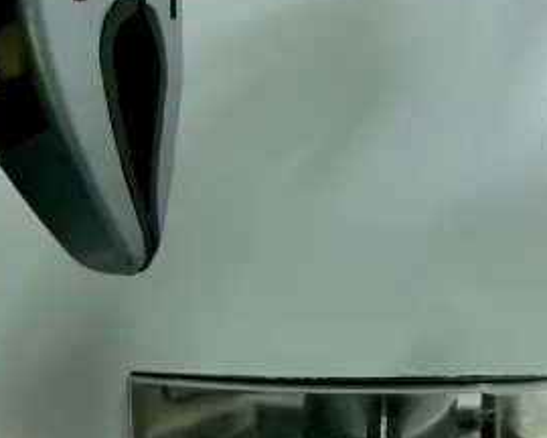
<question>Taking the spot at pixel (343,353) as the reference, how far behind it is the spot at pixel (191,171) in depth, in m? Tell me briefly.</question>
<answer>By about 0.075 metres.</answer>
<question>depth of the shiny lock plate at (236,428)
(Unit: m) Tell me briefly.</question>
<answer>0.123 metres from the camera.</answer>
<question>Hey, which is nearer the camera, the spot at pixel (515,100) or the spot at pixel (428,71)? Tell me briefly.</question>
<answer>Should be the spot at pixel (515,100).</answer>
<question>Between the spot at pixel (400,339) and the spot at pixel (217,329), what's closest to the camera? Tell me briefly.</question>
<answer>The spot at pixel (400,339) is nearer.</answer>
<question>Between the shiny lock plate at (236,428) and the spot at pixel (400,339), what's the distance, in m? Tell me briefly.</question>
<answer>Close to 0.087 metres.</answer>
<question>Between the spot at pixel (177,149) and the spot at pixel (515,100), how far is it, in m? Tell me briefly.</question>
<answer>It comes to 0.204 metres.</answer>
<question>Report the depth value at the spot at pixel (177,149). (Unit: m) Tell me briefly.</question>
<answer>I'd say 0.212 metres.</answer>
